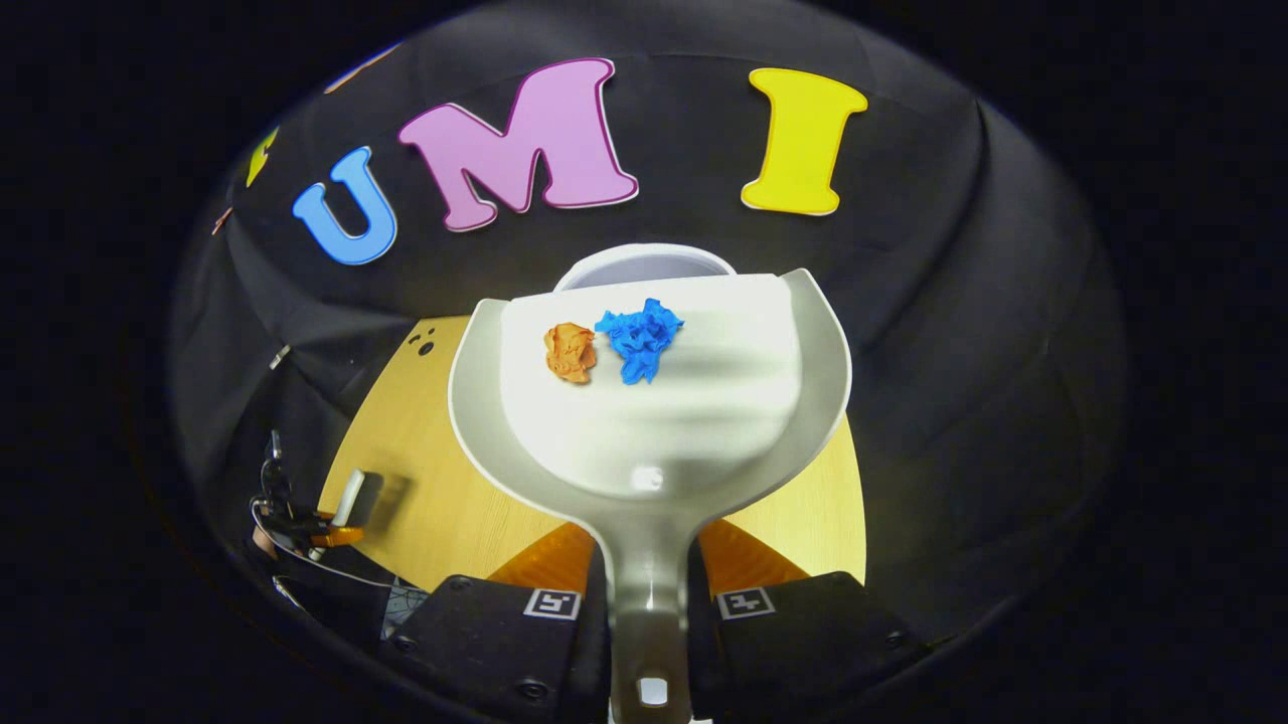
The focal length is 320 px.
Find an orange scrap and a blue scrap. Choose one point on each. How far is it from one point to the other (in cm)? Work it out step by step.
Orange scrap: pixel (570, 351), depth ~ 16.5 cm
Blue scrap: pixel (638, 339), depth ~ 16.8 cm
Offset across the image ~ 3.7 cm
Depth offset = 16.8 - 16.5 = 0.3 cm
Total distance = sqrt(offset across the image**2 + depth offset**2) = sqrt(3.7**2 + 0.3**2) = 3.7 cm
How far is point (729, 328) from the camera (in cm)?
17.0
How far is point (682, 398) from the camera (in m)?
0.16
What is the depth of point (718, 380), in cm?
16.2
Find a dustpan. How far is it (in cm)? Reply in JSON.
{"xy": [703, 421], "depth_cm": 15.4}
